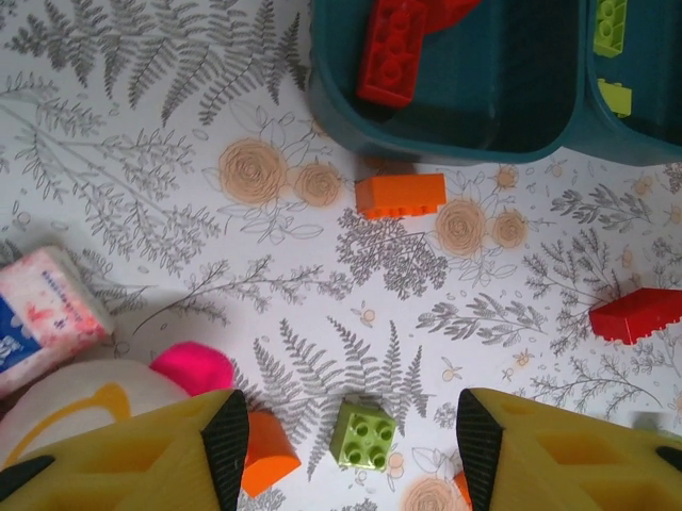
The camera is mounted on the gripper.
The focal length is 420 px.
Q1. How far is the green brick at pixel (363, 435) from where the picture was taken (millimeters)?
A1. about 245mm

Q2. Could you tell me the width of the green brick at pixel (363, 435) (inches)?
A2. about 1.4in

